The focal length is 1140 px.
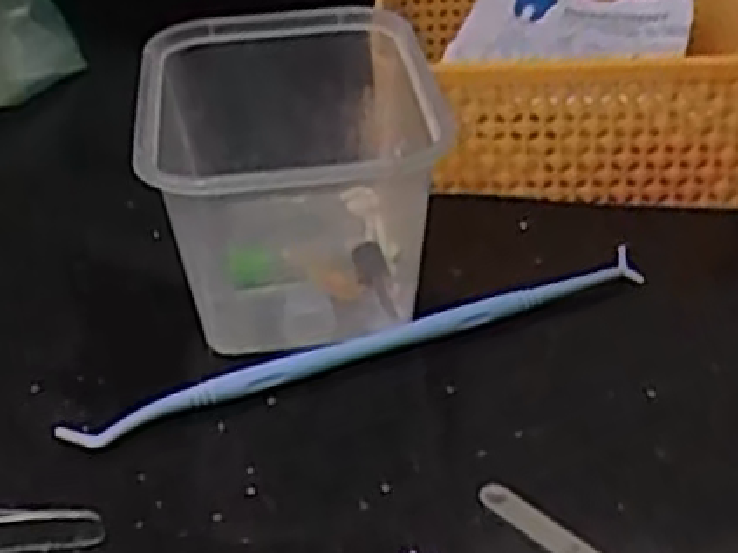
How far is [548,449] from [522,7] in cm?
23.0

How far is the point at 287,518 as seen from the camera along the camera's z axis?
25.5cm

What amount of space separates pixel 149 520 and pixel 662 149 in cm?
20.7

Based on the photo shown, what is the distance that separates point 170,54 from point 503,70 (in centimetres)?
10.2

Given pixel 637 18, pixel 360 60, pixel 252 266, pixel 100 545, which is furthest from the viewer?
pixel 637 18

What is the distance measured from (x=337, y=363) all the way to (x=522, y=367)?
0.049m

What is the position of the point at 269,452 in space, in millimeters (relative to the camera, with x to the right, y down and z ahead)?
(-24, 43, 273)

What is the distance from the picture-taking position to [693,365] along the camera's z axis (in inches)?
11.63

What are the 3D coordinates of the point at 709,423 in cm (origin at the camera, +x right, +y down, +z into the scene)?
(8.2, 3.6, 27.7)

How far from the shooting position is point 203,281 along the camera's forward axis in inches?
12.61

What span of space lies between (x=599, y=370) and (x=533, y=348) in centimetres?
1.9

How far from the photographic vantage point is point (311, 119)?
37.0 centimetres

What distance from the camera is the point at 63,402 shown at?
0.289 metres

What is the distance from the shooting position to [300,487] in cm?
26.3

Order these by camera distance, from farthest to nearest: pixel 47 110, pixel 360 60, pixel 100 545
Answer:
pixel 47 110, pixel 360 60, pixel 100 545

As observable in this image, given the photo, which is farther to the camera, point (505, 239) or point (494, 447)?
point (505, 239)

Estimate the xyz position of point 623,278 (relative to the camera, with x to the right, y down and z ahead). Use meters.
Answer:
(0.072, 0.001, 0.325)

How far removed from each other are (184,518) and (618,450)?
0.337 ft

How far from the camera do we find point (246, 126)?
36.2cm

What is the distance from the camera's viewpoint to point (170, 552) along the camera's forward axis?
0.811ft

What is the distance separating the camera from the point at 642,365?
0.294 m

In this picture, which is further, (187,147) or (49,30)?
(49,30)
